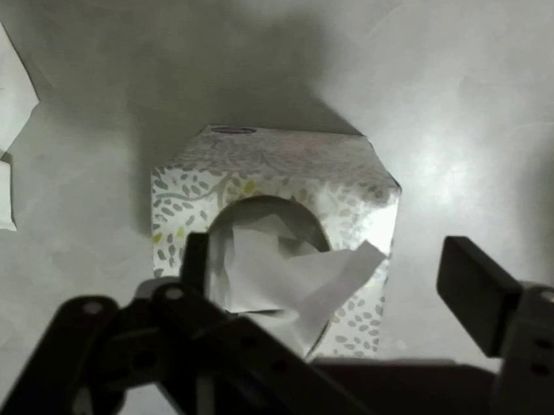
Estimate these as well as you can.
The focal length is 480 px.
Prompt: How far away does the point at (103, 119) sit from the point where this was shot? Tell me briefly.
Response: The camera is separated from the point at (103, 119) by 338mm.

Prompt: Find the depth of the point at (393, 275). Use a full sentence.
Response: Relative to the camera, the point at (393, 275) sits at a depth of 355mm.

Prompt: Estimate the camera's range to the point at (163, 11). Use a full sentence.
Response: From where the picture was taken, the point at (163, 11) is about 312mm away.

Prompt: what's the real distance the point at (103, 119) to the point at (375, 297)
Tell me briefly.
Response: The point at (103, 119) and the point at (375, 297) are 234mm apart.

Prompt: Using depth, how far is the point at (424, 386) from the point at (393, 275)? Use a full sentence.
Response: The point at (393, 275) lies at a distance from the point at (424, 386) of about 269mm.

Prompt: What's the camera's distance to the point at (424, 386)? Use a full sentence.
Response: By my estimate, the point at (424, 386) is 93mm from the camera.

